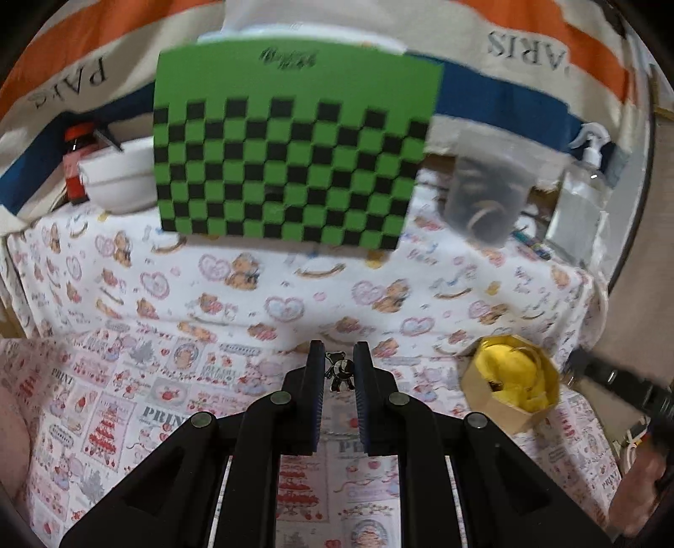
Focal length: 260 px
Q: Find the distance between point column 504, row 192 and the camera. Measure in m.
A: approximately 0.191 metres
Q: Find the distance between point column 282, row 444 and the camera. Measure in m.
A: approximately 0.065 metres
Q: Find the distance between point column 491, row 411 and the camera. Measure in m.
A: approximately 0.196 metres
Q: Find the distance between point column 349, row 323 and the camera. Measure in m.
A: approximately 0.243 metres
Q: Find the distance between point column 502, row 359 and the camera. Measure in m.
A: approximately 0.259 metres
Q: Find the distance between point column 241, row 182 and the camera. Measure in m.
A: approximately 0.142 metres
